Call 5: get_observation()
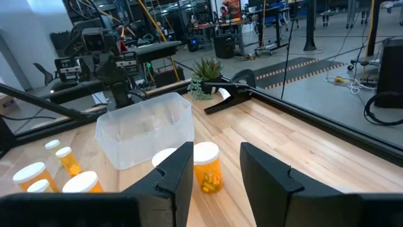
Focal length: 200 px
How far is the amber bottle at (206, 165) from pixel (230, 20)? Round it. Straight-line distance, the amber bottle at (206, 165) to pixel (230, 20): 4.1 metres.
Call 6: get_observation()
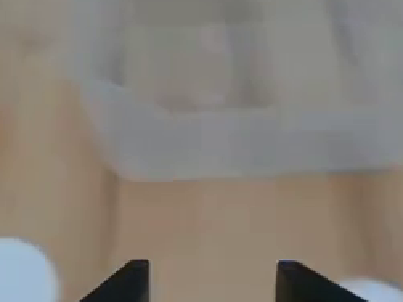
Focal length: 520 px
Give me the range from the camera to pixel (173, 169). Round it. The camera's distance to pixel (173, 169) comes out to 0.3 metres.
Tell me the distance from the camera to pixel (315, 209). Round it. The range from the camera to pixel (315, 209) is 0.3 metres.
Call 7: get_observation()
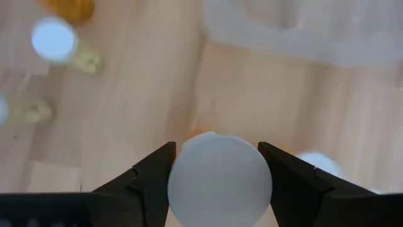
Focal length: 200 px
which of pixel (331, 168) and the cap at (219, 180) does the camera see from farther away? Of pixel (331, 168) and the cap at (219, 180), the camera is farther from pixel (331, 168).
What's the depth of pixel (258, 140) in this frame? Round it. Pixel (258, 140) appears at a camera distance of 0.2 metres.
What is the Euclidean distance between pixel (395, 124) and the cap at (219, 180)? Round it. Measured in 3D, the distance from pixel (395, 124) to the cap at (219, 180) is 0.3 metres.
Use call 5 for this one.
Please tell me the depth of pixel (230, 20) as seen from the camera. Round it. The distance between the lens and pixel (230, 20) is 3.9 metres.
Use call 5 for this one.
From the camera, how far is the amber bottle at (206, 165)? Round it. The range from the camera to the amber bottle at (206, 165) is 0.3 metres.
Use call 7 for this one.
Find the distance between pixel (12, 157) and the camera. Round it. The depth of pixel (12, 157) is 0.2 metres.
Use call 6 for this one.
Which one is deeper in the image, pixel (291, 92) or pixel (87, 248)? Comparing pixel (87, 248) with pixel (291, 92), the object at greater depth is pixel (291, 92).
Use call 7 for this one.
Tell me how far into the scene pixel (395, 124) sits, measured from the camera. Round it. The distance from the camera to pixel (395, 124) is 0.2 metres.
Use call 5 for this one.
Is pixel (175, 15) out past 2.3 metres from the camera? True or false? true
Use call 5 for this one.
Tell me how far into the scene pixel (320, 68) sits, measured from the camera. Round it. The picture puts pixel (320, 68) at a depth of 2.9 metres.
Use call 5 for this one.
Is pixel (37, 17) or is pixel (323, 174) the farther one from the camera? Depth comparison of pixel (37, 17) and pixel (323, 174): the farther is pixel (37, 17).
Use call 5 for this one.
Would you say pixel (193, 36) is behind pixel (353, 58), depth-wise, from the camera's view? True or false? true
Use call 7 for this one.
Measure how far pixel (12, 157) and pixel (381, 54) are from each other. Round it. The straight-line distance between pixel (12, 157) and pixel (381, 54) is 0.4 metres.
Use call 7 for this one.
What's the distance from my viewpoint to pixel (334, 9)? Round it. The depth of pixel (334, 9) is 0.2 metres.
